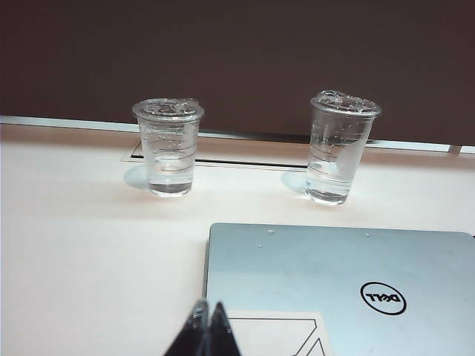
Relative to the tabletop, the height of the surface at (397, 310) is 0.020 m.
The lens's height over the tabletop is 0.245 m.
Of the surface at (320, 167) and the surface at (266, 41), the surface at (320, 167) is lower.
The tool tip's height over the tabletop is 0.169 m.
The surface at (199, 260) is 0.000 m above the tabletop.
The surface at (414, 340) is 0.020 m above the tabletop.
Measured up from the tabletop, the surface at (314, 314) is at 0.020 m.
